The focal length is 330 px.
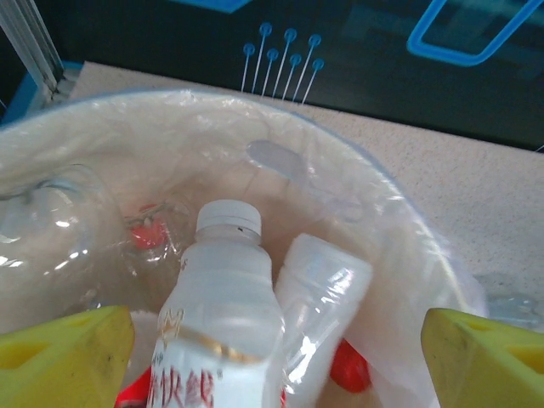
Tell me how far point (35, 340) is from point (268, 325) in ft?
0.349

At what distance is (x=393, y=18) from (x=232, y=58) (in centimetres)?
23.9

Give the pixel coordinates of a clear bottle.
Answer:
(319,289)

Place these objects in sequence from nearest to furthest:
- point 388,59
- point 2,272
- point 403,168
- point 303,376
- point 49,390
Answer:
point 49,390 < point 2,272 < point 303,376 < point 388,59 < point 403,168

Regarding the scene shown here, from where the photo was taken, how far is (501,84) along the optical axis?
1.739ft

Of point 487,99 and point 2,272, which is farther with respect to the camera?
point 487,99

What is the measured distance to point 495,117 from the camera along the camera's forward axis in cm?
59.5

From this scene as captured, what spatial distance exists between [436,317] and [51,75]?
0.637 metres

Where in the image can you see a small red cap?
(149, 231)

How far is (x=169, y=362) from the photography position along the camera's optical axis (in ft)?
0.477

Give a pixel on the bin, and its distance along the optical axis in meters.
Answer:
(365, 170), 0.187 meters

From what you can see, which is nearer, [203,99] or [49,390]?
[49,390]

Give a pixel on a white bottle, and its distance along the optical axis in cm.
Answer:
(225,297), 15.9 cm

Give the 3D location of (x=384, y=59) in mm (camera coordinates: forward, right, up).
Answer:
(502, 172, 221)

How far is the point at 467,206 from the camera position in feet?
1.869

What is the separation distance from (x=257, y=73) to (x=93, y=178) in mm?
416

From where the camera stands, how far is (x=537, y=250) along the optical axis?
56.0cm

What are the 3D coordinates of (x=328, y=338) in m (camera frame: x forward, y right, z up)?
(0.197, 0.034, -0.081)

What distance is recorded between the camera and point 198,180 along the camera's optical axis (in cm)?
22.7

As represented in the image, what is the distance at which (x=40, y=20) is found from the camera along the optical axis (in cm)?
47.2

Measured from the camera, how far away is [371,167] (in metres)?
0.184
